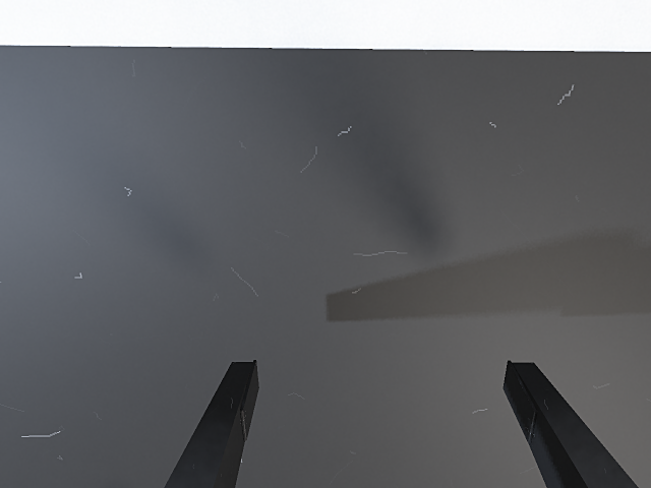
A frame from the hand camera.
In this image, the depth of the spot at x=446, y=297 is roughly 15 centimetres.
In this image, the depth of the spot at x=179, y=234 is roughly 14 centimetres.
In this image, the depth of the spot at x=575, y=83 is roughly 12 centimetres.
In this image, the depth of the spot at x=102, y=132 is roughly 13 centimetres.
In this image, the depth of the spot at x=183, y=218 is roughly 14 centimetres.
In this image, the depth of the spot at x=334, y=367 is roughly 16 centimetres.
